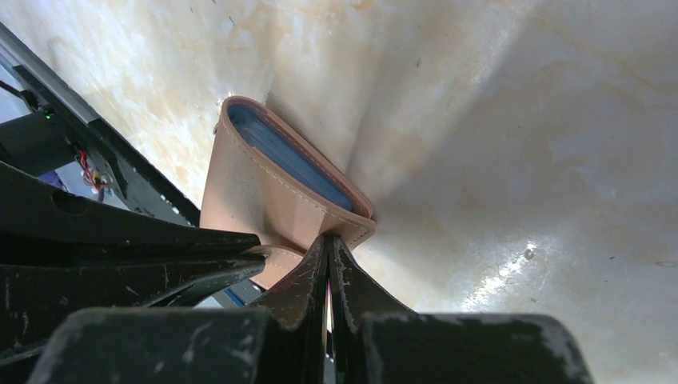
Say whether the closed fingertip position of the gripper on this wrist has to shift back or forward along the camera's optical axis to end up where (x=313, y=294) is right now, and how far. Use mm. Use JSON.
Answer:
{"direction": "back", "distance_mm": 64}

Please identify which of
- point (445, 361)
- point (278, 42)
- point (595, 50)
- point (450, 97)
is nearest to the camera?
point (445, 361)

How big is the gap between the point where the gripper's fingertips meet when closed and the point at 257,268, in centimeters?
3.4

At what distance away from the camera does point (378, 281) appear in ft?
0.530

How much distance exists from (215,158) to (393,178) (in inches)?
2.88

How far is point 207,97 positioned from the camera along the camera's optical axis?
6.74 inches

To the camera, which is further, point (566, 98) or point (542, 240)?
point (542, 240)

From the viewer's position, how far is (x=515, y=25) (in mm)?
73

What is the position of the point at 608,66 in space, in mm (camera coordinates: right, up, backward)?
(52, 25, -66)

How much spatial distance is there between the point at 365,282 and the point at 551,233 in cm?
5.2

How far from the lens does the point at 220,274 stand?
13.0 cm

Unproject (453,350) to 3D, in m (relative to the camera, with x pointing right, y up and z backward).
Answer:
(0.010, -0.014, -0.031)

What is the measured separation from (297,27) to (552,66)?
0.075m

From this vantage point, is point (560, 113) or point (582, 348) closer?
point (560, 113)

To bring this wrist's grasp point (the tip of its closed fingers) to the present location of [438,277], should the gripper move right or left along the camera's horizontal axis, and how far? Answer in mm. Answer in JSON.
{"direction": "right", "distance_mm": 42}

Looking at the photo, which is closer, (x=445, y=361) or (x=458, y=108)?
(x=445, y=361)

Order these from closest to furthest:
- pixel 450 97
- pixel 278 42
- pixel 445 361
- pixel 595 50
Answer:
pixel 445 361 → pixel 595 50 → pixel 450 97 → pixel 278 42

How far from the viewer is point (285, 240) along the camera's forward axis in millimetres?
148

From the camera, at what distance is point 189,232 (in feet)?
0.412

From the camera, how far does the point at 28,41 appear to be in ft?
1.100

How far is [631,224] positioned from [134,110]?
0.929 ft

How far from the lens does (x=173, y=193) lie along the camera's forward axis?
309mm

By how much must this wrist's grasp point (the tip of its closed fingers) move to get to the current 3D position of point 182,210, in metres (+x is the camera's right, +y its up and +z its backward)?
(-0.138, 0.006, -0.162)

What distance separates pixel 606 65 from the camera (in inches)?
2.63

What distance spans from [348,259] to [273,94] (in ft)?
0.234

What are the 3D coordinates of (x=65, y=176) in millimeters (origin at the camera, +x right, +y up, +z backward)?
(-361, 24, -450)

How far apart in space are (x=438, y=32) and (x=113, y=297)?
0.354ft
